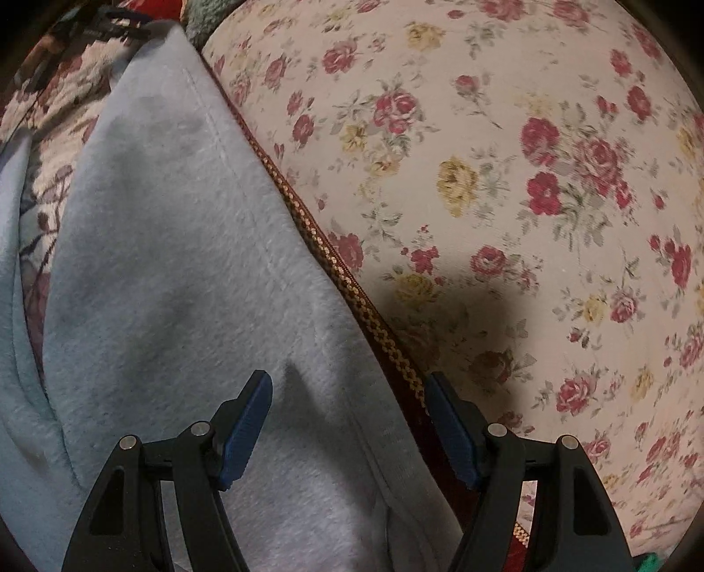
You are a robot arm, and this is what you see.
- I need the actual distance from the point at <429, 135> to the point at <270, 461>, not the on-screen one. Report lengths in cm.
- Roughly 20.3 cm.
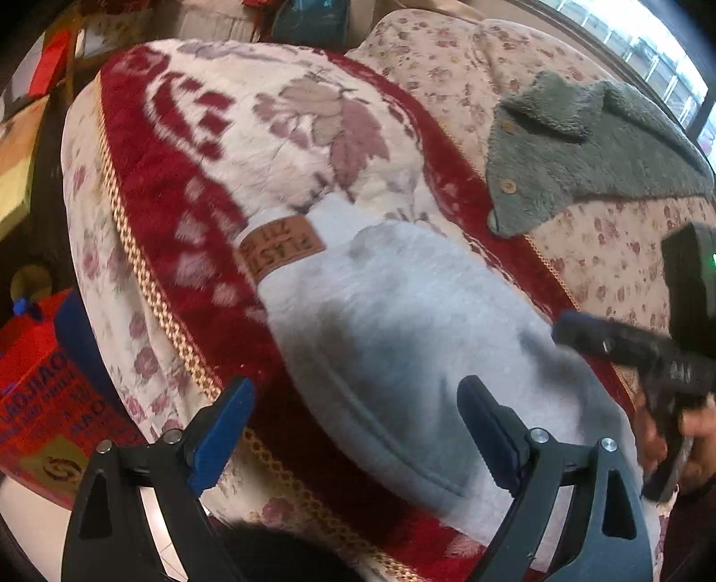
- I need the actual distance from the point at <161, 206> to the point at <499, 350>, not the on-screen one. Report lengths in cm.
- Roughly 24.0 cm.
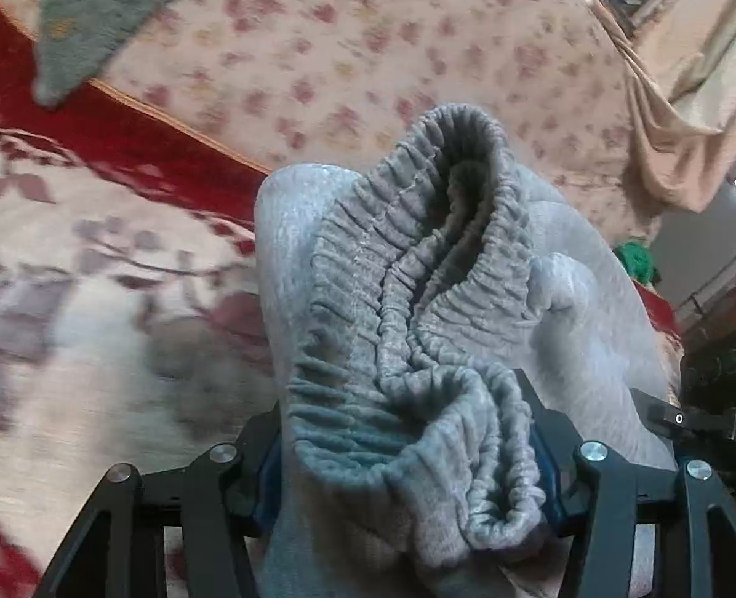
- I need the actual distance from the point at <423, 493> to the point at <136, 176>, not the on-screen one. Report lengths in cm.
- Roughly 38.5 cm.
